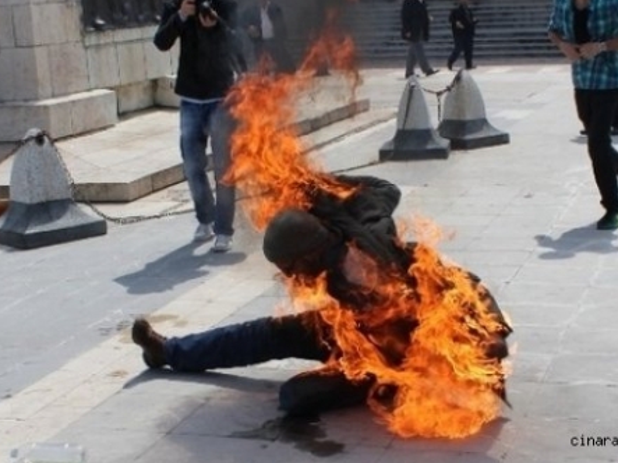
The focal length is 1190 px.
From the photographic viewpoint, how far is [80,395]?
4.97m

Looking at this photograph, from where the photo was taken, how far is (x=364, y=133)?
1294cm

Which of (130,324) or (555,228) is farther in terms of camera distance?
(555,228)

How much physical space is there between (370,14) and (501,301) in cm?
160

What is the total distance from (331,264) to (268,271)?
250 centimetres

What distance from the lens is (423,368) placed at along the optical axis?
14.4 ft

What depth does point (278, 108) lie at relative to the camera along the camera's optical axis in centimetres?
556

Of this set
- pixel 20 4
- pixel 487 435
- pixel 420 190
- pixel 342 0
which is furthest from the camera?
pixel 20 4

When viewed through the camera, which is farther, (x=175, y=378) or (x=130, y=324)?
(x=130, y=324)

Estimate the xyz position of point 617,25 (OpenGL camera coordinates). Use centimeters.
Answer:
(192, 128, -740)

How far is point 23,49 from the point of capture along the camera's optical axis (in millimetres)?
11224

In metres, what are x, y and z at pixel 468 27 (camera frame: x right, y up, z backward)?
(3.18, 4.09, -23.76)

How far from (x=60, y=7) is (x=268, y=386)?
7.52 m

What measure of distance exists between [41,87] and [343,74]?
4.84 metres

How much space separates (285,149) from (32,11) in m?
6.77

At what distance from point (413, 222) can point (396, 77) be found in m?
16.3

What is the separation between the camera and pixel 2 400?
4991mm

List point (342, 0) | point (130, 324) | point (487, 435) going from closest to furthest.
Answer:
point (487, 435), point (342, 0), point (130, 324)

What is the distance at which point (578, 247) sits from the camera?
277 inches

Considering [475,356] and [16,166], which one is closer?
[475,356]

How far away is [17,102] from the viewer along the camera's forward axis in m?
11.2

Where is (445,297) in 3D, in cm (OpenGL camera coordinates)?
(50, -24, -438)

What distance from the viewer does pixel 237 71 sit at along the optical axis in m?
7.43
